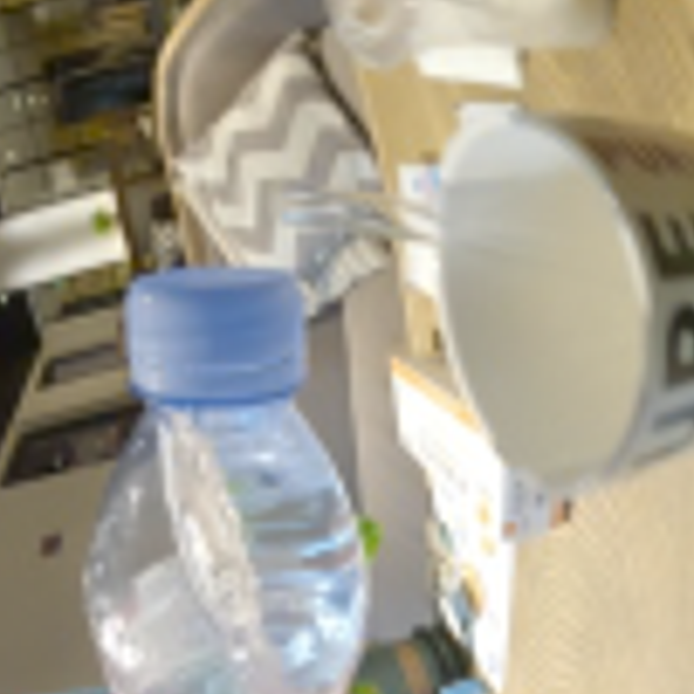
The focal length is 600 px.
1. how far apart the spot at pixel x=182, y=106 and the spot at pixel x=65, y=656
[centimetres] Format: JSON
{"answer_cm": 191.3}
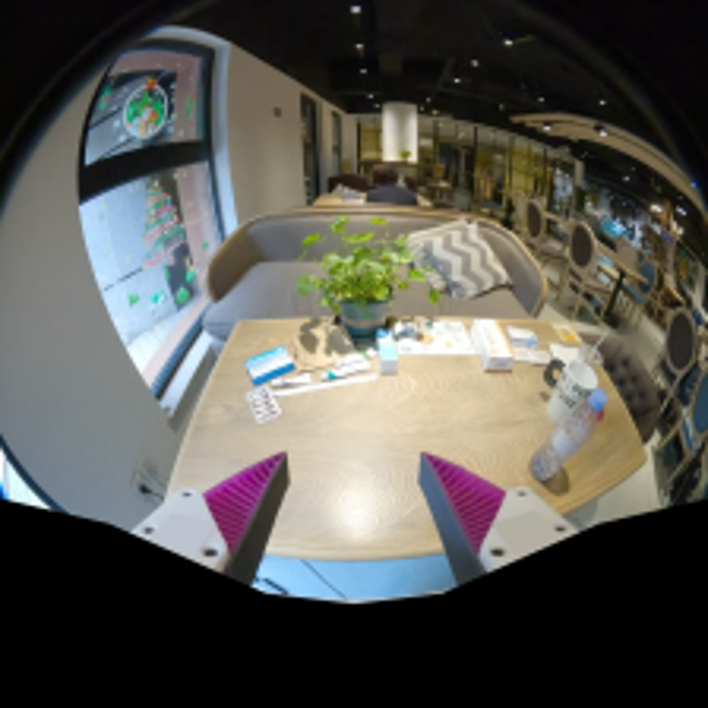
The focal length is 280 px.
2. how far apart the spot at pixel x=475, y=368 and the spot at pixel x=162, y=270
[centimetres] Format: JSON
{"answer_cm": 140.2}
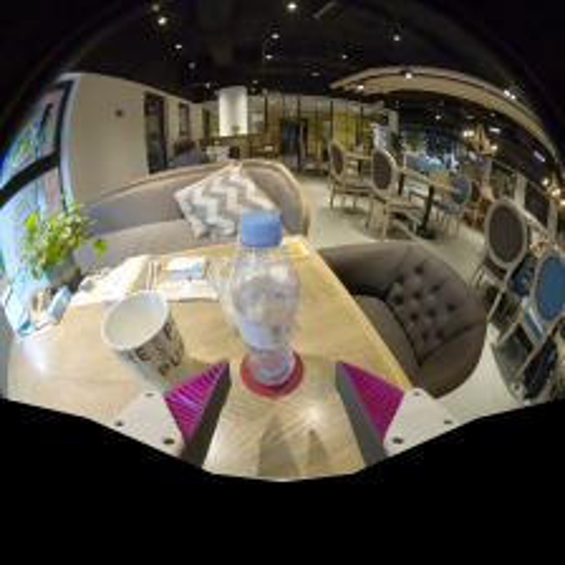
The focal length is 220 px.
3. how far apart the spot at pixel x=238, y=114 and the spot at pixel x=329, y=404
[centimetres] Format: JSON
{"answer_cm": 527.1}
